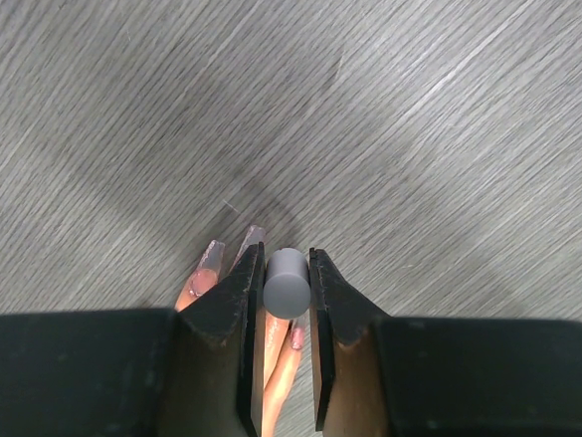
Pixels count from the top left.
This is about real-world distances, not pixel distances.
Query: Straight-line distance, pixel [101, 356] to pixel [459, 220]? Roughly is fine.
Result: 16cm
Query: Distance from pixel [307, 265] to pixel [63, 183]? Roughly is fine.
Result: 11cm
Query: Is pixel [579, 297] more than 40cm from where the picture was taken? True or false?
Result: false
